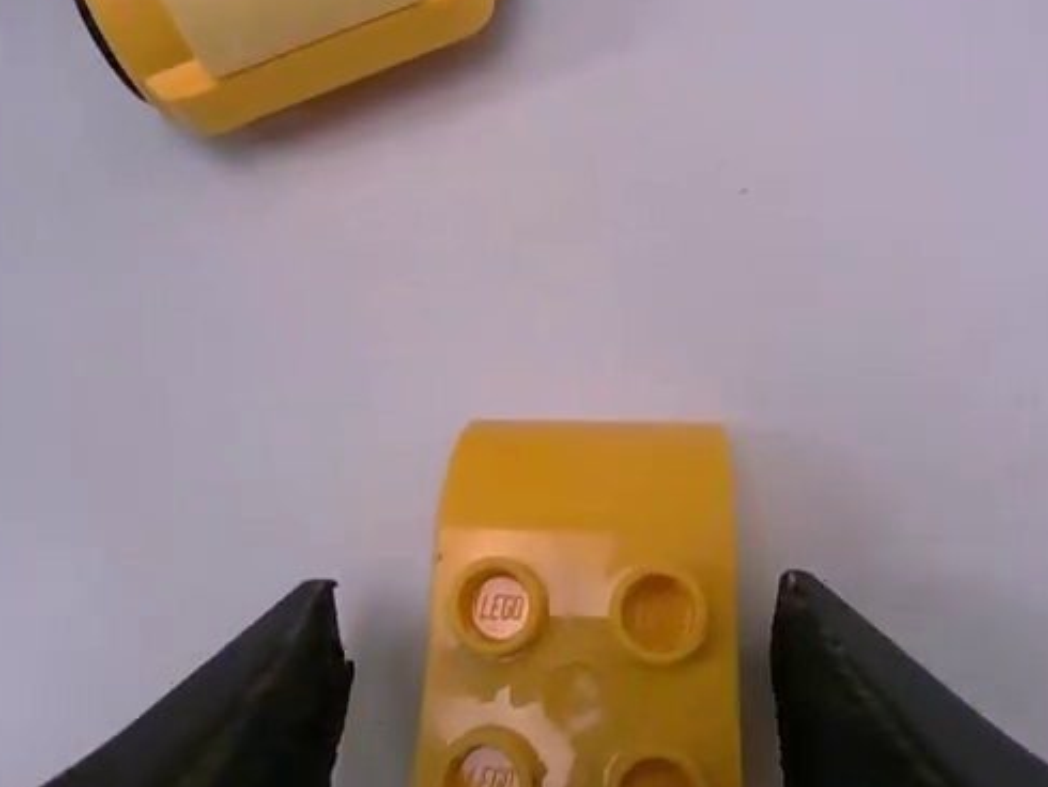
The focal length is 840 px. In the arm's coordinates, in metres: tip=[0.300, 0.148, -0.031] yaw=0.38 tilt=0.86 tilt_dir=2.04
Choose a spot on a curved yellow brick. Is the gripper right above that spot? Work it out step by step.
Curved yellow brick: pixel (582, 533)
Spot straight below the gripper: (558, 625)
Offset right in the picture ≈ 0.004 m
Offset up in the picture ≈ 0.008 m
Picture right, in the arm's axes = (cos(yaw), sin(yaw)) = (cos(0.38), sin(0.38)) = (0.929, 0.371)
Picture up, in the arm's axes = (-sin(yaw), cos(yaw)) = (-0.371, 0.929)
Move = offset right × picture right + offset up × picture up = 0.004 × (0.929, 0.371) + 0.008 × (-0.371, 0.929) = (0.001, 0.009) m
Target = tip + move = (0.300, 0.148) + (0.001, 0.009) = (0.301, 0.157) m
Distance to move = √(0.001² + 0.009²) = 0.009 m
Lined up (within 0.02 m)? 0.009 < 0.02, so yes
